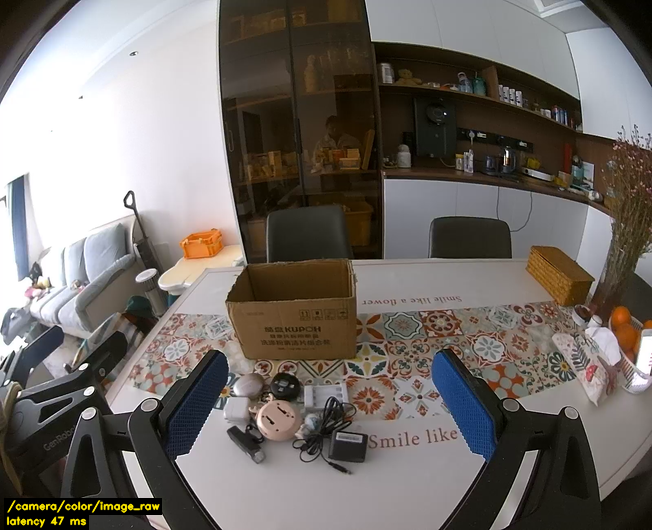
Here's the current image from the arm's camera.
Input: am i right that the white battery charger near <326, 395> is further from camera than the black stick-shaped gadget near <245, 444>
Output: Yes.
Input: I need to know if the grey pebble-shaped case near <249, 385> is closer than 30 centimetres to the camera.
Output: No.
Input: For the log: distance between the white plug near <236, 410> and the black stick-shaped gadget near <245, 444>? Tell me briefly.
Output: Around 6.9 centimetres.
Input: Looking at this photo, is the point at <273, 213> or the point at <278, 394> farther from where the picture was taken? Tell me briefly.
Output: That's the point at <273, 213>.
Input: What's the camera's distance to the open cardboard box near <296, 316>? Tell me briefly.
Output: 41.9 centimetres, roughly.
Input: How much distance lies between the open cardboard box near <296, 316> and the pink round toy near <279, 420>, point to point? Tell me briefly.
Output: Roughly 17.5 centimetres in a straight line.
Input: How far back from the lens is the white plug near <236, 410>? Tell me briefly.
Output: It's roughly 35.5 centimetres from the lens.
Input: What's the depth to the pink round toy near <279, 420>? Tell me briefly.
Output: It's roughly 33.6 centimetres from the lens.
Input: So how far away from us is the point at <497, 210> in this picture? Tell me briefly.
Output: The camera is 110.7 centimetres from the point at <497, 210>.
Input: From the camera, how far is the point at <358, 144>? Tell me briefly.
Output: Roughly 120.8 centimetres.
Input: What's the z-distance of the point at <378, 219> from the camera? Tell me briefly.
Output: The camera is 136.0 centimetres from the point at <378, 219>.
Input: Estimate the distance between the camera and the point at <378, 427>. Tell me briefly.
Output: Looks like 34.5 centimetres.
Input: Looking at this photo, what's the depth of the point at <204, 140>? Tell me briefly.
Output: About 144.7 centimetres from the camera.
